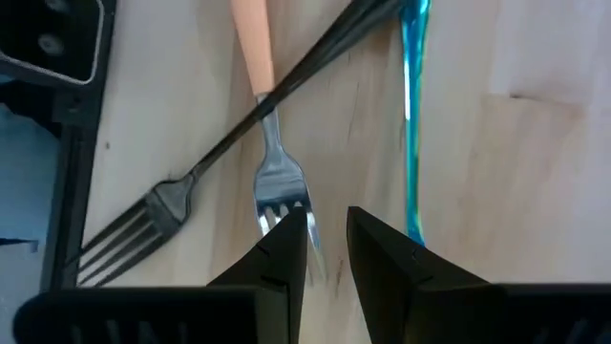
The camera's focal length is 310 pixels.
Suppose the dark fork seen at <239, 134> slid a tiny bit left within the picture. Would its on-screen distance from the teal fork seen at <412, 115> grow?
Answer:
yes
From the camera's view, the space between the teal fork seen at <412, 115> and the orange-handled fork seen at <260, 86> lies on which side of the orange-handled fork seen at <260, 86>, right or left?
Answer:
right
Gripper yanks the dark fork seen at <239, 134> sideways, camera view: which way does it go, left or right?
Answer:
right
